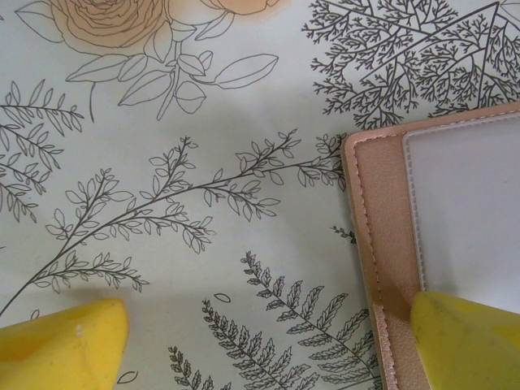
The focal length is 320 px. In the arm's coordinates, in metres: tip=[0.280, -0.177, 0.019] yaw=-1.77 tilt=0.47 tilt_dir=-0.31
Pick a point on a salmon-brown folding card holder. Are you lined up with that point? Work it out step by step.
Salmon-brown folding card holder: at (434, 183)
Where the gripper would land: (267, 305)
Gap right in the image ≈ 0.053 m
Gap up in the image ≈ 0.037 m
Image right, in the arm's axes = (cos(yaw), sin(yaw)) = (cos(-1.77), sin(-1.77)) = (-0.198, -0.980)
Image up, in the arm's axes = (-sin(yaw), cos(yaw)) = (0.980, -0.198)
Move = gap right × image right + gap up × image up = 0.053 × (-0.198, -0.980) + 0.037 × (0.980, -0.198) = (0.026, -0.059) m
Goal = tip + move = (0.280, -0.177) + (0.026, -0.059) = (0.306, -0.236) m
Distance to move = √(0.026² + (-0.059)²) = 0.064 m
Lined up (within 0.02 m)? 0.064 ≥ 0.02, so no
